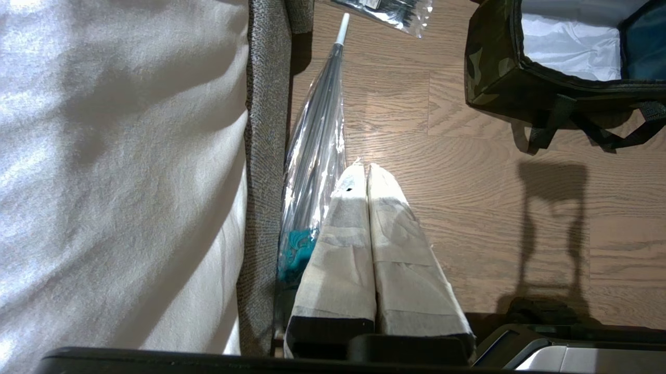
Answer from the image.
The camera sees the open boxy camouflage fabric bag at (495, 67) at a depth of fifty-five centimetres.
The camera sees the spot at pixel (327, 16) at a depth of sixty-eight centimetres.
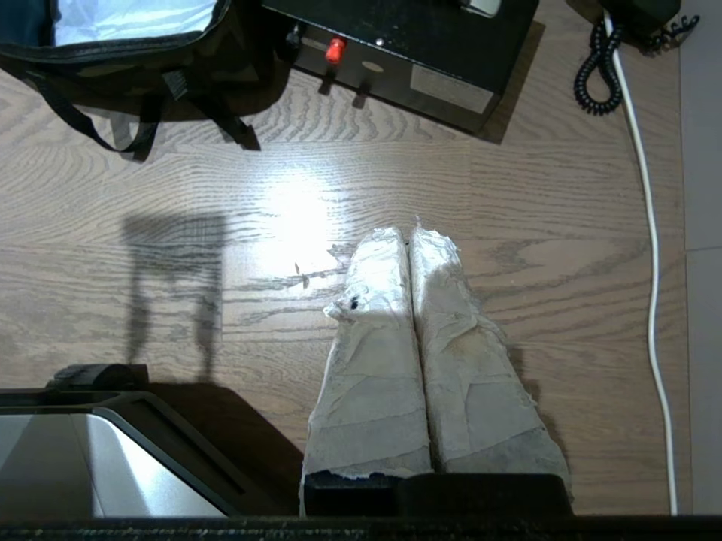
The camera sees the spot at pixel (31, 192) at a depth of sixty-five centimetres.
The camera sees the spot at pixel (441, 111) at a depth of fifty-nine centimetres.
